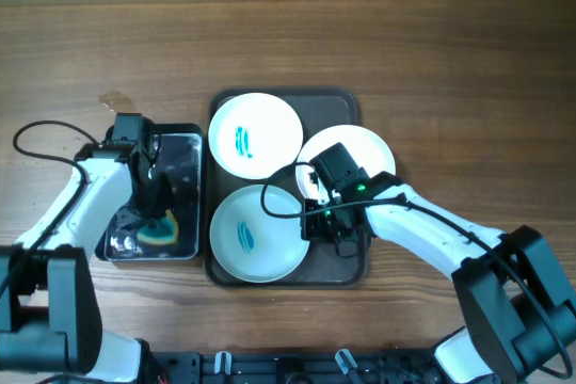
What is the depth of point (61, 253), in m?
0.448
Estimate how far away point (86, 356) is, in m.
0.461
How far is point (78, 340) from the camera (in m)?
0.442
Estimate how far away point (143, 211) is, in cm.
76.6
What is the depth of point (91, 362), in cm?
47.2
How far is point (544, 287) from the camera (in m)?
0.451
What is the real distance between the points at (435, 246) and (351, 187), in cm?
20.6
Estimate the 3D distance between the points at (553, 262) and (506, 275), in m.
0.048
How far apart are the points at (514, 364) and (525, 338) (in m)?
0.026
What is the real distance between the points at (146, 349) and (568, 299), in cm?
54.4
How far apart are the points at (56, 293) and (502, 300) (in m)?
0.405
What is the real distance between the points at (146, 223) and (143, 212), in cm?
3.9
